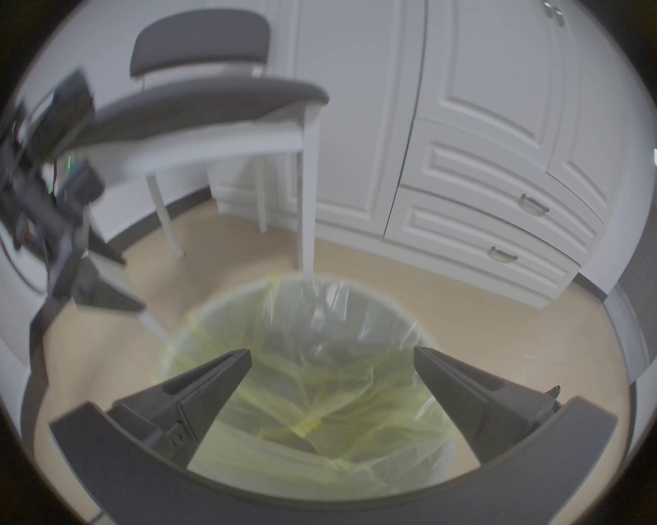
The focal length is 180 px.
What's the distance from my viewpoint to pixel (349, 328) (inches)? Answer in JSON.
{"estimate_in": 6.8}
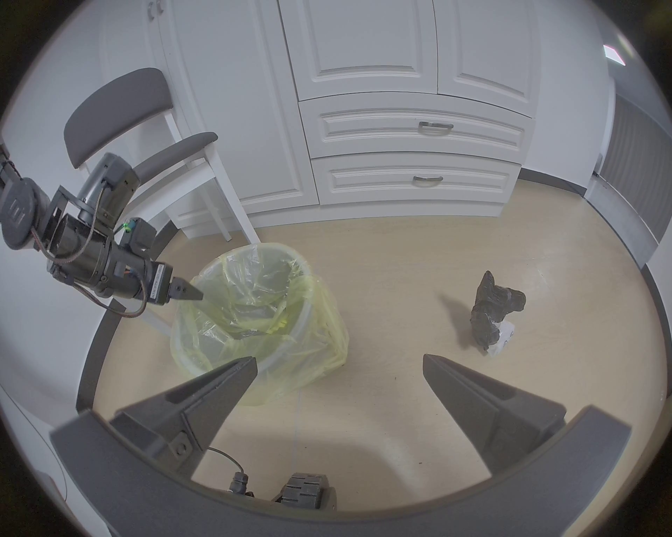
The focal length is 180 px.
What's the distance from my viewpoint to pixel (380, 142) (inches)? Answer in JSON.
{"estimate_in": 19.0}
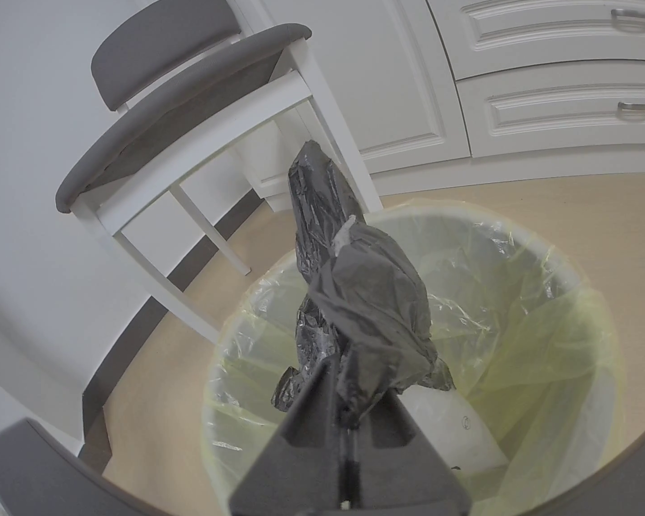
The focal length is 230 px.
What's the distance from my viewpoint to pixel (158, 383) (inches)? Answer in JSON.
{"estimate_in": 22.1}
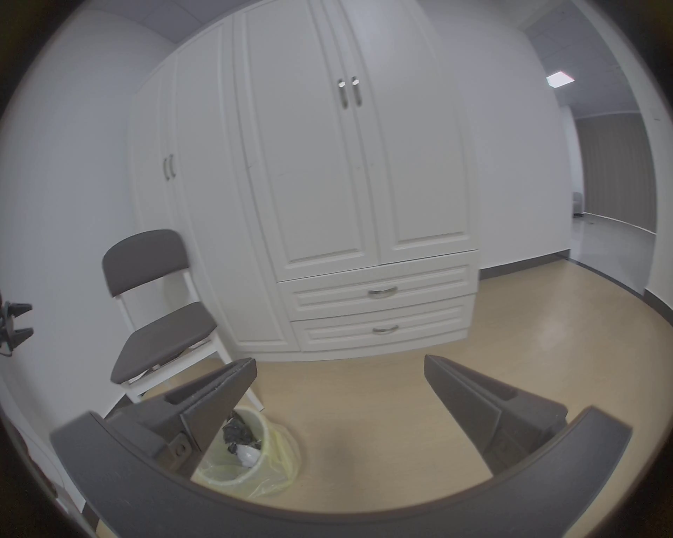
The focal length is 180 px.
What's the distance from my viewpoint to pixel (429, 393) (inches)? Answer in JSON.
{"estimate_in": 21.6}
